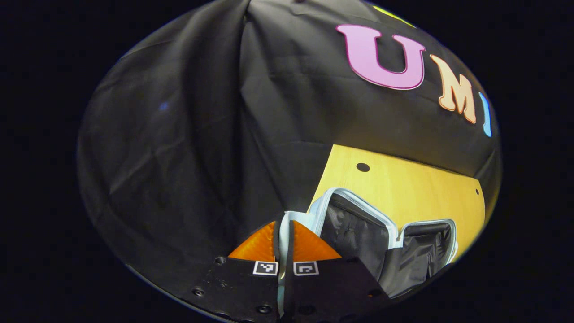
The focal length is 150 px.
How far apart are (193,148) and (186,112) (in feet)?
0.500

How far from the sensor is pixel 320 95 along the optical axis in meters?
0.437

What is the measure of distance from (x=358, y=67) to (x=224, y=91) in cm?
50.2

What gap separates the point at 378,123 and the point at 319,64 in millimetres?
304

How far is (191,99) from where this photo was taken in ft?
1.273

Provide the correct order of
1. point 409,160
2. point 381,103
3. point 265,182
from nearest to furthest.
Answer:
point 381,103
point 409,160
point 265,182

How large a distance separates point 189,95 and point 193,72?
11.3 centimetres

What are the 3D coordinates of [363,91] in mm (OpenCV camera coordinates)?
(248, -263, 359)

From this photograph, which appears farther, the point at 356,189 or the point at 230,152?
the point at 230,152

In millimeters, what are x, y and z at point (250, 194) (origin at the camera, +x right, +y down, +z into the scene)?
(-184, 184, 702)

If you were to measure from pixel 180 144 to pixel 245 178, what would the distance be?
1.184 feet

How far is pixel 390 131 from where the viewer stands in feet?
1.341

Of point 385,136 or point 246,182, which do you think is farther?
point 246,182

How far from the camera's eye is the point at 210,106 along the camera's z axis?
1.478 ft

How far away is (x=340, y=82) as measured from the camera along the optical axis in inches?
14.62

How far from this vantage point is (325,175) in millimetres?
496

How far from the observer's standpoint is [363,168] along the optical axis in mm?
510

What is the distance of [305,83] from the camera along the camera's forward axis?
1.393 ft

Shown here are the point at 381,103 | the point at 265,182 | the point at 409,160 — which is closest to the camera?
the point at 381,103

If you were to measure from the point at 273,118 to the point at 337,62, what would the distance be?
36.6 cm

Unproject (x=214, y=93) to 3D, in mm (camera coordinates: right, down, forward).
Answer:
(-278, -304, 445)

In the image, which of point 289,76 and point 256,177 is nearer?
point 289,76

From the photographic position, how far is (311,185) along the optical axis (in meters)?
0.766
